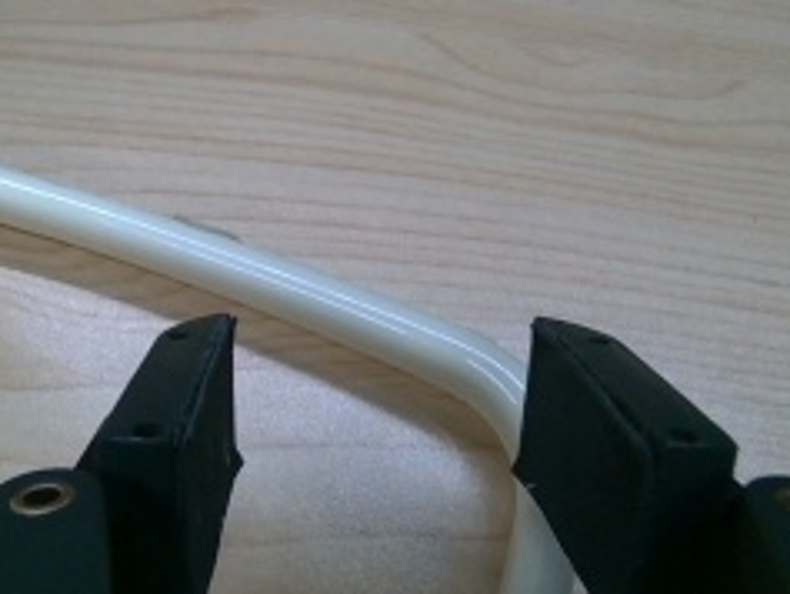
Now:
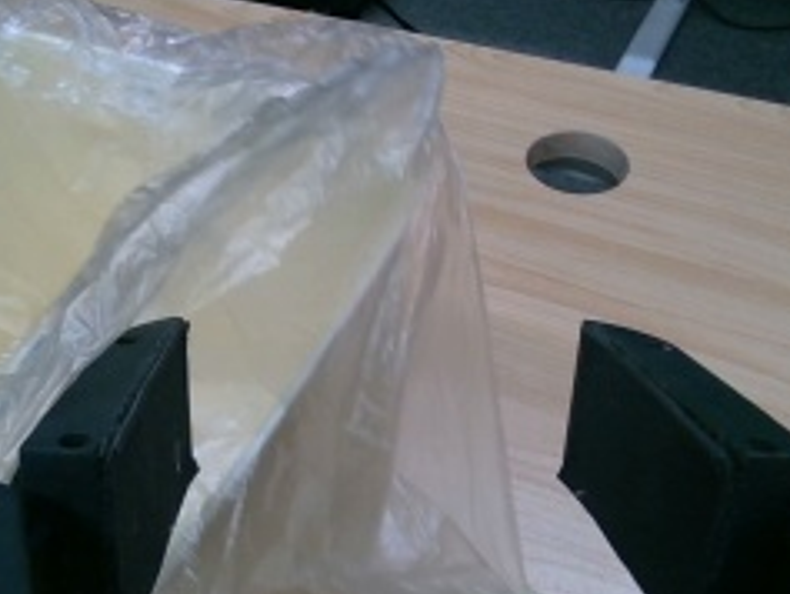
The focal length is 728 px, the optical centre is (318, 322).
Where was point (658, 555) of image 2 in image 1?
on the gripper
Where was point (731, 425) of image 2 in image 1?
on the gripper
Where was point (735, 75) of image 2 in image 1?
out of view
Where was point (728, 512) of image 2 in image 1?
on the gripper
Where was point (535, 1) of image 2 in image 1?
out of view
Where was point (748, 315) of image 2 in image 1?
out of view
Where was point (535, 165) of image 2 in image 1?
out of view
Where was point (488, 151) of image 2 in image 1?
out of view
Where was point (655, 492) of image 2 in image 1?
on the gripper
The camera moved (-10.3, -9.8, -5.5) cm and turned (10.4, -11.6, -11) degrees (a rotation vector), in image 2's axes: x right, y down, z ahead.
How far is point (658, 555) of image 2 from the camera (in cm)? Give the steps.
In image 1: it moves with the camera, so can't triangulate
Depth ~ 8.2 cm
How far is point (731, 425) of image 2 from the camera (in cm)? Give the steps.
In image 1: it moves with the camera, so can't triangulate
Depth ~ 7.4 cm
